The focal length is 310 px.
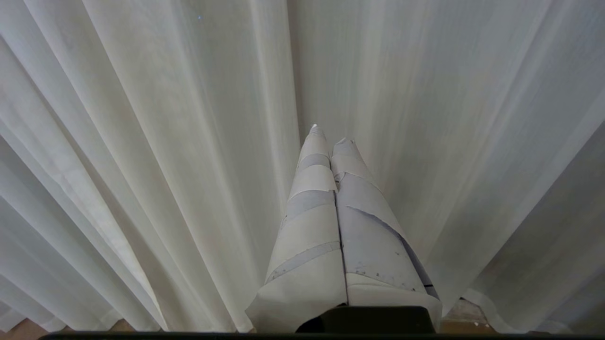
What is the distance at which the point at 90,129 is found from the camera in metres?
0.45

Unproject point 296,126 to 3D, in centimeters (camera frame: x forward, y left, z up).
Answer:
(47.6, 1.1, 7.4)

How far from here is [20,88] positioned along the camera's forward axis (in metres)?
0.39

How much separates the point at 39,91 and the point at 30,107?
27 millimetres

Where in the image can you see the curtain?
[141,165]

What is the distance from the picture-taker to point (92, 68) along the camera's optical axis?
39.2 centimetres

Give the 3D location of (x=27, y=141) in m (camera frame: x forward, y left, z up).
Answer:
(0.430, 0.390, 0.047)

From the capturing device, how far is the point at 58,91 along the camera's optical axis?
0.40m

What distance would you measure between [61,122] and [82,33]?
14.0cm

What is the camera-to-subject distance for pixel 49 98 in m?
0.41

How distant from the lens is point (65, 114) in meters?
0.42

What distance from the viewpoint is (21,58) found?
0.38 m

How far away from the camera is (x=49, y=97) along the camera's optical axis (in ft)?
1.34
